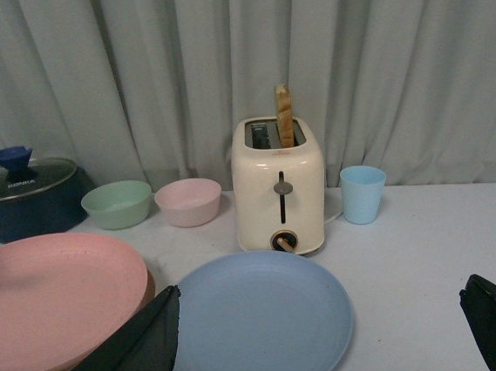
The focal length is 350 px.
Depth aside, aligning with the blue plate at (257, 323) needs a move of 3.5 cm to the left and 26.0 cm down.
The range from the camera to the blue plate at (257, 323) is 42.0 cm.
